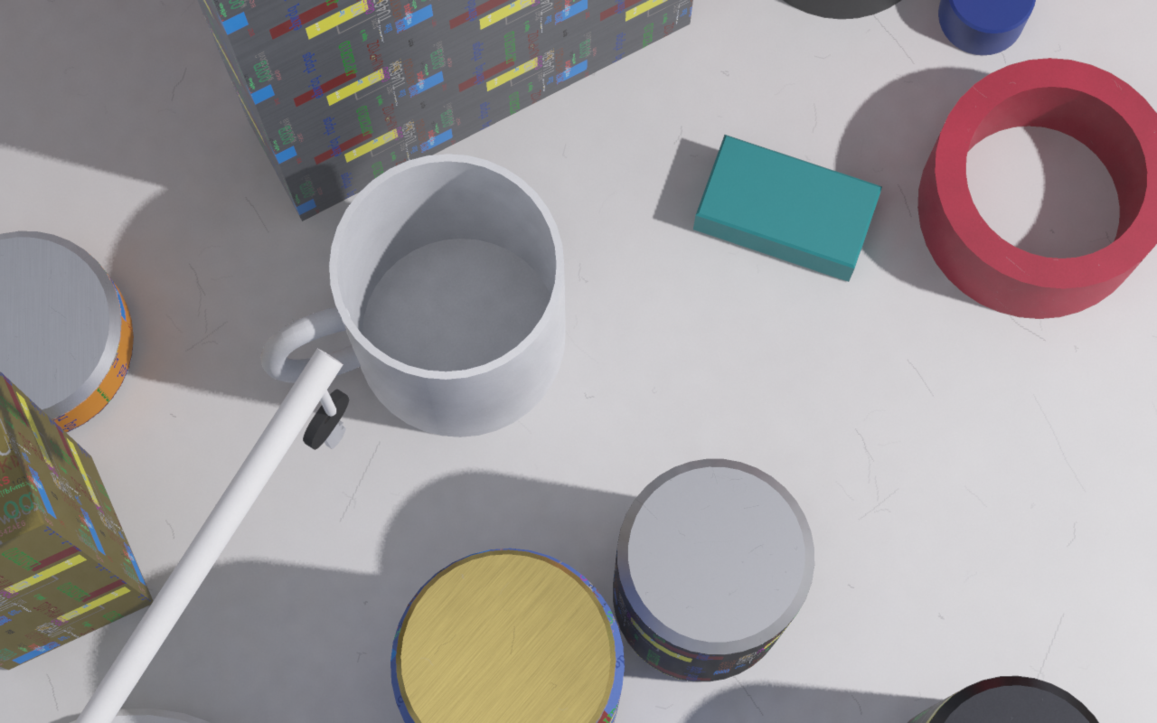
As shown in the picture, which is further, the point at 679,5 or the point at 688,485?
the point at 679,5

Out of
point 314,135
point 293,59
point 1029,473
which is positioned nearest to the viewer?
point 293,59

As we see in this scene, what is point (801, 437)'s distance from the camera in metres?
0.931

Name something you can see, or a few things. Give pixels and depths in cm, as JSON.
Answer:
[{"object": "mug", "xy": [443, 296], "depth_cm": 94.1}, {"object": "block", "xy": [786, 208], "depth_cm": 93.2}]

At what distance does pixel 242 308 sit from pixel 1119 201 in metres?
0.387

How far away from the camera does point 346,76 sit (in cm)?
83.3

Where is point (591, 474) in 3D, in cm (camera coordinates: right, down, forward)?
(0.6, 4.8, 92.7)

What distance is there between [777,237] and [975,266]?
0.084 m

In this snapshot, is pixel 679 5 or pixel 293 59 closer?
pixel 293 59

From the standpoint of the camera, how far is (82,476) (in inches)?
34.26

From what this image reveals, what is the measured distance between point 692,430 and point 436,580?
188 mm

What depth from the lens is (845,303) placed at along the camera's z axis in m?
0.945

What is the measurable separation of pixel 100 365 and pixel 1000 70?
0.398m

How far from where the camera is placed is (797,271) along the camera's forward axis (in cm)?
94.9

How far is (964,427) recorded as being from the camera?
3.057ft

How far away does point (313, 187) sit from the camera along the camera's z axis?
36.32 inches

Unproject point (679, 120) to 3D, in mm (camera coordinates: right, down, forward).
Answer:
(45, -107, 966)

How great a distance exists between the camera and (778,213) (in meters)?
0.931
